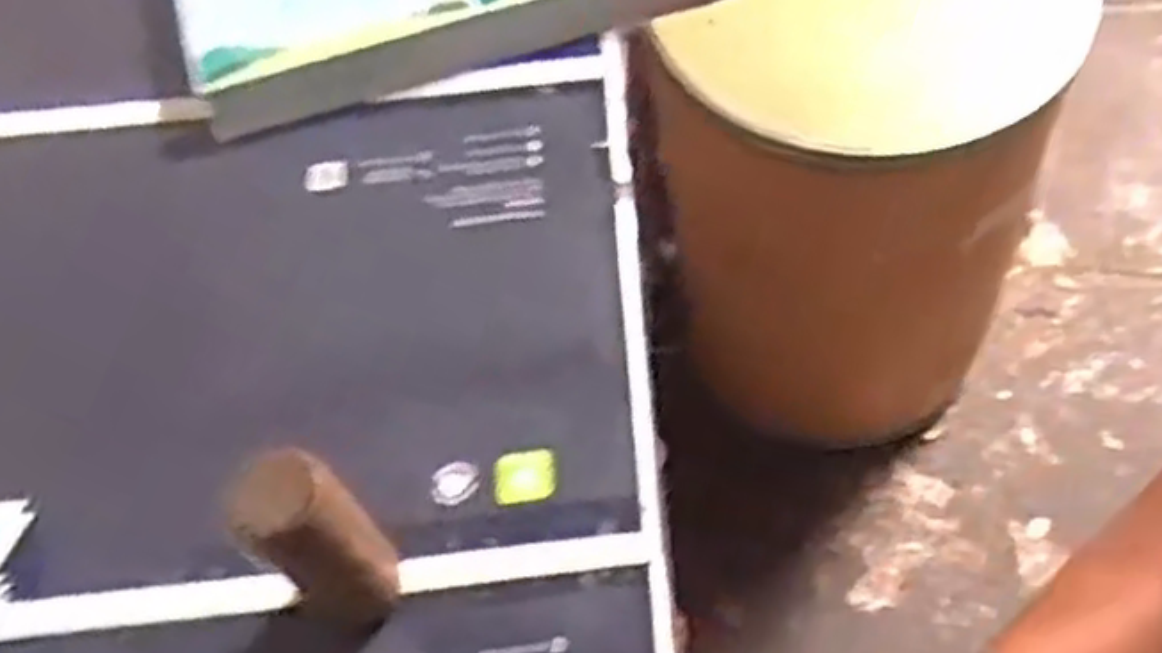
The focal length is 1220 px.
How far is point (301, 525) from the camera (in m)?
0.478
